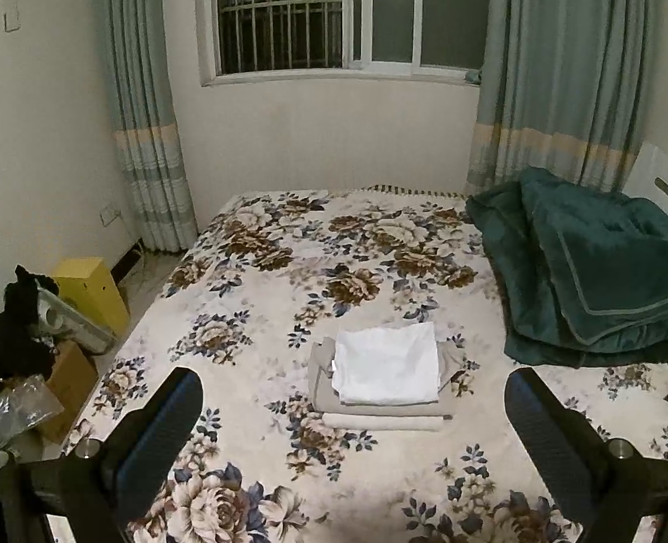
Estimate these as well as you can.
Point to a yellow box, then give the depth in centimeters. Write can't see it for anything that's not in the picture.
x=94, y=290, 130.9 cm
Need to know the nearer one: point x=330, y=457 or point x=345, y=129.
point x=330, y=457
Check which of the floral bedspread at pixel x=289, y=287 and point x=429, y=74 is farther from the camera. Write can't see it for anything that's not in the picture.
point x=429, y=74
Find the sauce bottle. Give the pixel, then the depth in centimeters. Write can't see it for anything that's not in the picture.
can't see it
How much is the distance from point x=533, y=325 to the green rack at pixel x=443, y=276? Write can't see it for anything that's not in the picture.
can't see it
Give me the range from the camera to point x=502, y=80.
123.0 cm
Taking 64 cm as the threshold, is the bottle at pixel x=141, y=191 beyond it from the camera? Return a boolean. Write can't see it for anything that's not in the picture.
can't see it
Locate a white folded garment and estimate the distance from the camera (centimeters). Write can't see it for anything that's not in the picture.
x=388, y=362, 68.3 cm
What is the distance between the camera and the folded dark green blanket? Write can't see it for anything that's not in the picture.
68.7 cm
